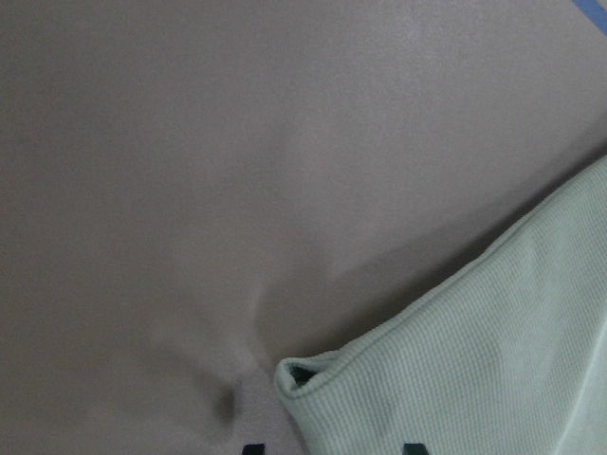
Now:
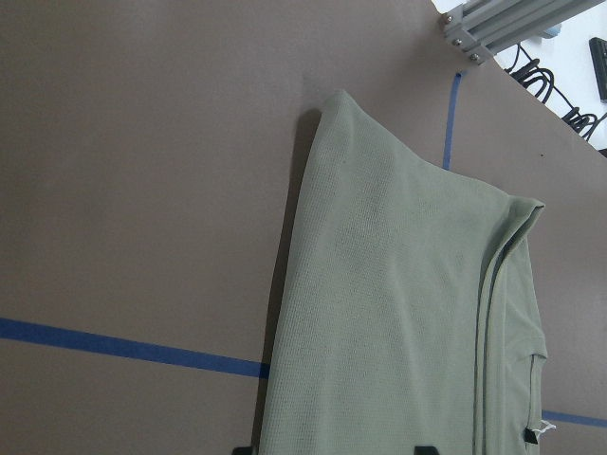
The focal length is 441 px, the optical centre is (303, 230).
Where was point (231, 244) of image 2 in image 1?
out of view
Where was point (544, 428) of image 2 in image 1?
out of view
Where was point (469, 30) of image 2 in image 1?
out of view
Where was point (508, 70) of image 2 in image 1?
out of view
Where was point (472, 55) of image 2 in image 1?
out of view
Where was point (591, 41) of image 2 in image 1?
out of view
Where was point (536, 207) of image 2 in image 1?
out of view
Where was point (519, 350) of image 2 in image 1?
out of view
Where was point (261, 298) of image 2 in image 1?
out of view
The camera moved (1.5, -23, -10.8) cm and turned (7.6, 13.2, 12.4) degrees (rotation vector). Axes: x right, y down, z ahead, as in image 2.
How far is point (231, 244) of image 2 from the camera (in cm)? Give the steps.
Match in image 1: out of view, so can't triangulate
Depth by eye ≈ 30.8 cm
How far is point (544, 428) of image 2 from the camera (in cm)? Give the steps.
Match in image 1: out of view, so can't triangulate
Depth by eye ≈ 48.1 cm
